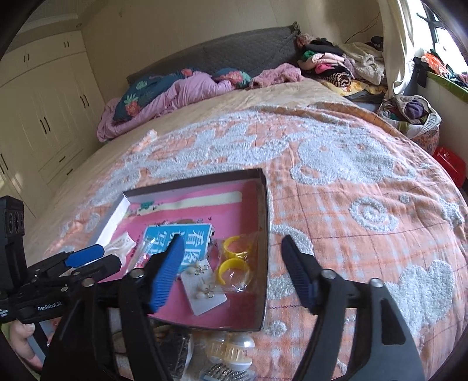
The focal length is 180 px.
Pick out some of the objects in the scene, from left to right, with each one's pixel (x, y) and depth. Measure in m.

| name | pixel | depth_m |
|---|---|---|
| blue card | [196, 237] | 0.244 |
| purple blanket | [199, 86] | 1.246 |
| white earring card | [203, 294] | 0.167 |
| yellow ring | [229, 254] | 0.195 |
| yellow ring | [238, 263] | 0.185 |
| pink cardboard box | [247, 212] | 0.261 |
| pink folded towel | [317, 56] | 1.027 |
| pink folded towel | [320, 68] | 1.065 |
| folded clothes pile | [330, 66] | 1.014 |

